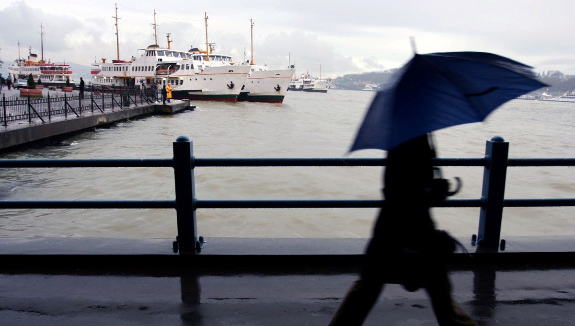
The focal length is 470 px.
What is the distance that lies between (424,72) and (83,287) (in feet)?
10.5

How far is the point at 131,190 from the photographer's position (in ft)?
40.6

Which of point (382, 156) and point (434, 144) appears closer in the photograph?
point (434, 144)

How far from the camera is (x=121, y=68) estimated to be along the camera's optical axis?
235 ft

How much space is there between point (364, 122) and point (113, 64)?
78.1m

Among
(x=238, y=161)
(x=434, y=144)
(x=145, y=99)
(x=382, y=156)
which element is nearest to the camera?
(x=434, y=144)

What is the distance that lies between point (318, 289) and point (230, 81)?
172 ft

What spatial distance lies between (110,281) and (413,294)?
2524mm

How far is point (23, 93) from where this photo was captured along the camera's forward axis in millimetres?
38156

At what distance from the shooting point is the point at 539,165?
14.0ft

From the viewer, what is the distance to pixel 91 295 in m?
3.70

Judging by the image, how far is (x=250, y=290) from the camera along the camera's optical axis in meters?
3.80

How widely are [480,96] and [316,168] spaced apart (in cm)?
1342

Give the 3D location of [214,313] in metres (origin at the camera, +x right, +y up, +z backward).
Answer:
(-0.54, -1.10, -3.42)

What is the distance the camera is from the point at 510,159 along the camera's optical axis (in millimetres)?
4211

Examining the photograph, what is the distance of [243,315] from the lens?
339 centimetres

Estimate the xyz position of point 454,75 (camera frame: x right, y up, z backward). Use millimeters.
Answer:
(783, 411, -2180)

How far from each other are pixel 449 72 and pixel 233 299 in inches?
94.3

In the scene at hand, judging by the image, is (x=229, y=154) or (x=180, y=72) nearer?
(x=229, y=154)

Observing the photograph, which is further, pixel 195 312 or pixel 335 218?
pixel 335 218

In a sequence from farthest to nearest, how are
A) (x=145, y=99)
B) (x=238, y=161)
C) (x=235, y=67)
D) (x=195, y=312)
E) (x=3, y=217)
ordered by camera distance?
(x=235, y=67)
(x=145, y=99)
(x=3, y=217)
(x=238, y=161)
(x=195, y=312)

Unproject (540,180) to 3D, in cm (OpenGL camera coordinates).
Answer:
(867, -58, -1596)

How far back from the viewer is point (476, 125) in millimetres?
38219
